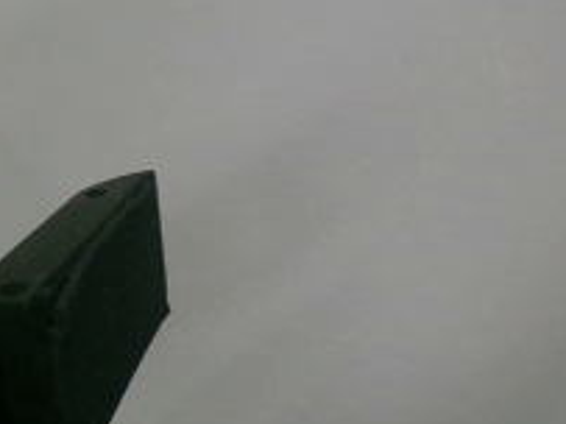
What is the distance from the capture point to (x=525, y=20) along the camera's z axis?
0.245 meters

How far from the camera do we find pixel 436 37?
23.6cm

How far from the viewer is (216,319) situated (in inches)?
7.34

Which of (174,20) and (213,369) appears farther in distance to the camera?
(174,20)

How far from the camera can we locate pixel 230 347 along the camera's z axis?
0.184 meters

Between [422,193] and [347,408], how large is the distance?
7.7 centimetres

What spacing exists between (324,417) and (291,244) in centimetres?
5.4

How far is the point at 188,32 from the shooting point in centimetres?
22.2

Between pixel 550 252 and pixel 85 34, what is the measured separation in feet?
0.594

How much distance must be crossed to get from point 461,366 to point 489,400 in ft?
0.043

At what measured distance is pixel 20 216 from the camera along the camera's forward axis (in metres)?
0.192

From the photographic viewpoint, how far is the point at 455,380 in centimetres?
18.7

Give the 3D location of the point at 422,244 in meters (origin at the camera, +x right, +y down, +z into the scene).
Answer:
(0.047, 0.011, 0.203)

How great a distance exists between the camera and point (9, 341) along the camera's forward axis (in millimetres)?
69

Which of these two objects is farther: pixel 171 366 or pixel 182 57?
pixel 182 57

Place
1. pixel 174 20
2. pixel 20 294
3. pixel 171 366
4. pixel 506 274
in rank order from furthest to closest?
1. pixel 174 20
2. pixel 506 274
3. pixel 171 366
4. pixel 20 294

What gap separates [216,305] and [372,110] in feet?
0.296

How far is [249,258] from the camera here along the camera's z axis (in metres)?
0.194

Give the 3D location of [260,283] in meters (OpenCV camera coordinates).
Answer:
(-0.007, 0.022, 0.192)

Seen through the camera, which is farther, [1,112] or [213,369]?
[1,112]

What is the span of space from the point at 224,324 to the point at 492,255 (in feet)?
0.307

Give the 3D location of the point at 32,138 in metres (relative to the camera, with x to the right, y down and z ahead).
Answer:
(-0.080, -0.024, 0.201)

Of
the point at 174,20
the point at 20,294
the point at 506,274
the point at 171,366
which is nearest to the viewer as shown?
the point at 20,294
